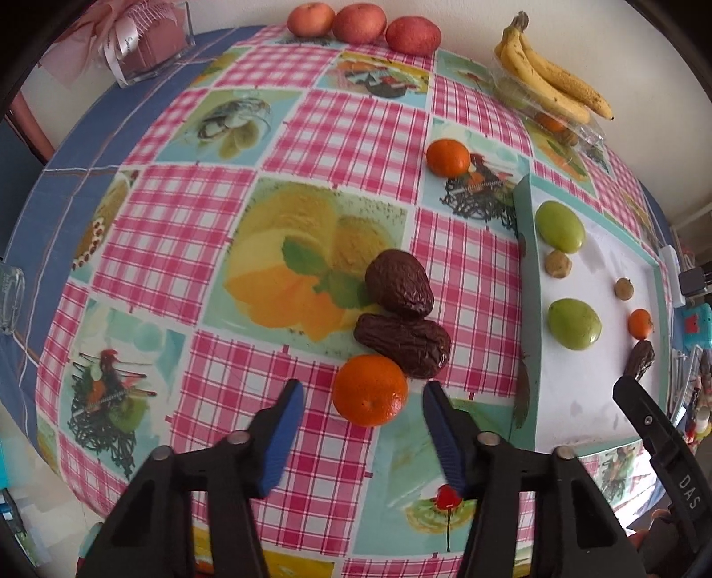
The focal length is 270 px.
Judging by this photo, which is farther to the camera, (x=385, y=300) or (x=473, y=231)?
(x=473, y=231)

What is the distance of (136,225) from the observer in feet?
0.518

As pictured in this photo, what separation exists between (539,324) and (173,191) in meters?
0.291

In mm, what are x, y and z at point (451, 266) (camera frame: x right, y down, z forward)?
(64, -33, 184)

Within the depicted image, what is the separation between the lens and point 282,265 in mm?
168

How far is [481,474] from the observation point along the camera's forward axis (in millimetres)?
62

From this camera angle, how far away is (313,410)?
15.1cm

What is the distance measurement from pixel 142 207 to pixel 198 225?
70 millimetres

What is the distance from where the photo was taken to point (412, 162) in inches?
7.90

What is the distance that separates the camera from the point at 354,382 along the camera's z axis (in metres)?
0.127

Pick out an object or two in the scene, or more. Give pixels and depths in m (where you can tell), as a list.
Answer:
- mandarin (370,389): 0.128 m
- white tray (596,399)
- checked tablecloth (186,214): 0.166 m
- clear plastic box (577,134)

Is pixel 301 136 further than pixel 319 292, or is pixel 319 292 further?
pixel 301 136

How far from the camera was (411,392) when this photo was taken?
0.162 m

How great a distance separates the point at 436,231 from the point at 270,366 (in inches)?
5.77

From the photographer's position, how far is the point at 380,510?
0.137 metres

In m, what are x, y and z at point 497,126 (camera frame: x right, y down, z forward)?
(0.154, -0.209, 0.225)

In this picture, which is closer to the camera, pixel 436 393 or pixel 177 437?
pixel 436 393

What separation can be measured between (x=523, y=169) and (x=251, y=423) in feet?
1.016
